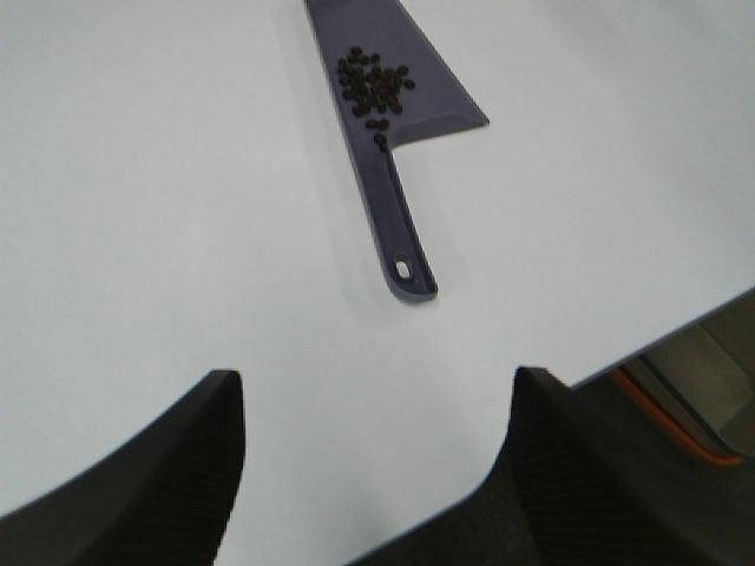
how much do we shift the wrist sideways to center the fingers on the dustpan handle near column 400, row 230 Right by 22 mm.
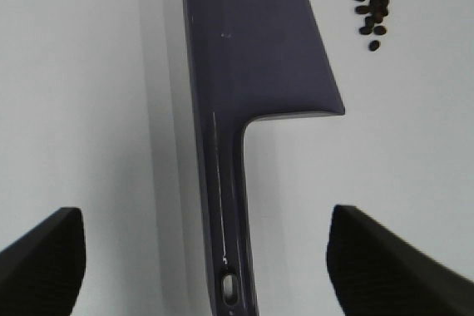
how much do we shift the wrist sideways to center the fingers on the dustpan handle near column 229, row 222 Right by 18 mm.
